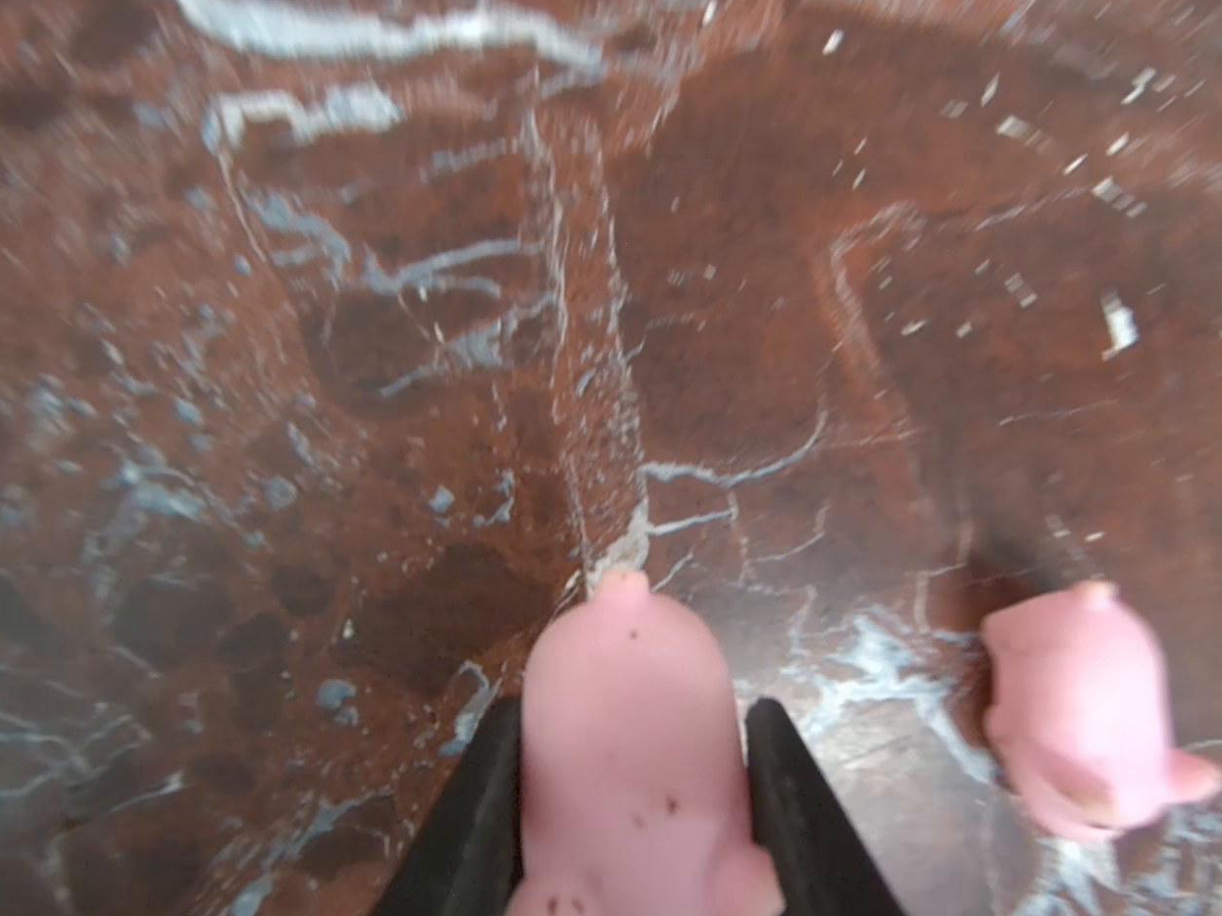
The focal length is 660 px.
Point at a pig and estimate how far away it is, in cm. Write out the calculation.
Pixel: (1077, 723)
Endpoints: (1000, 757), (1164, 673)
Size in pixels = √((1164 - 1000)² + (757 - 673)²) = 184 px
Real size ≈ 3.5 cm
Depth = focal length · real size / size in pixels = 660 · 3.5 / 184 = 12.6 cm
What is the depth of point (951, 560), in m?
0.15
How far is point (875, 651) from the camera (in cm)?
14.5
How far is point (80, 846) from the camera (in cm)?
11.5
